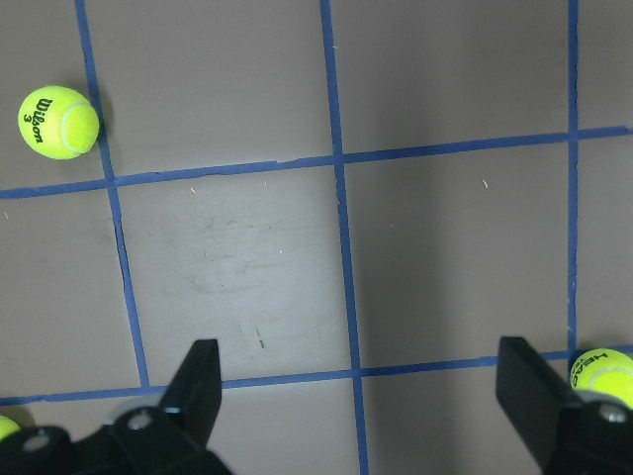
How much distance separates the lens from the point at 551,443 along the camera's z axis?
4.23 inches

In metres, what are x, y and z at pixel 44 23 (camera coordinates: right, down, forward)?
(-0.276, -0.209, 0.452)

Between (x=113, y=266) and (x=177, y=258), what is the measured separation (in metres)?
0.07

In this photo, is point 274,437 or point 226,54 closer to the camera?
point 226,54

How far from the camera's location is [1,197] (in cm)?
48.4

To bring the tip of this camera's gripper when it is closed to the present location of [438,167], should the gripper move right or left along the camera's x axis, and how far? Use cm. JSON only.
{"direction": "right", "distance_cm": 10.6}

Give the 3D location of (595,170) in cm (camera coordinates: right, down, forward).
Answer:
(27.9, -6.7, 47.4)

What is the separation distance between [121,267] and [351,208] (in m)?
0.26

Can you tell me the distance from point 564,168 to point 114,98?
0.46 metres

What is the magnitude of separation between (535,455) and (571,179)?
425mm

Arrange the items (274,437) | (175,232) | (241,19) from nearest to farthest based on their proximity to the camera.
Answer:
(241,19) < (175,232) < (274,437)

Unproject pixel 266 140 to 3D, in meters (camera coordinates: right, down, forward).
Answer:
(-0.059, -0.098, 0.472)

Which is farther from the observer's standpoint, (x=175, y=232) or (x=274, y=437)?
(x=274, y=437)

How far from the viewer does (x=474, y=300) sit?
0.50 meters

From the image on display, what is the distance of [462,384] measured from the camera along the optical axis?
1.708 feet

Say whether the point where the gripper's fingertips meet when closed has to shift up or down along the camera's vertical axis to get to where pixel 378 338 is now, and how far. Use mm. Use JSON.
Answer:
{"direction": "down", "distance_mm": 75}

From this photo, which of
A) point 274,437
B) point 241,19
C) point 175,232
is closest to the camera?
point 241,19

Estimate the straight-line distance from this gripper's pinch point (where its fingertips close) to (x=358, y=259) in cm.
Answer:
33.6

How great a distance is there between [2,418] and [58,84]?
377 millimetres

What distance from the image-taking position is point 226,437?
53.6 centimetres

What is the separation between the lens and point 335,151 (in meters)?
0.47

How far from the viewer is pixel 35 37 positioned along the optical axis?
455 mm

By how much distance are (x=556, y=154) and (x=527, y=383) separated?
0.41m

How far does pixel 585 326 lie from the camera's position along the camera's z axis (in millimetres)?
506

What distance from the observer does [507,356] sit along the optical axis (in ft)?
0.45

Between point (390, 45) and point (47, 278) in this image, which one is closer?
point (390, 45)

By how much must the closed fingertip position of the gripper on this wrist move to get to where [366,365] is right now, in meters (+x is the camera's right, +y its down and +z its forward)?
(0.035, 0.106, 0.358)
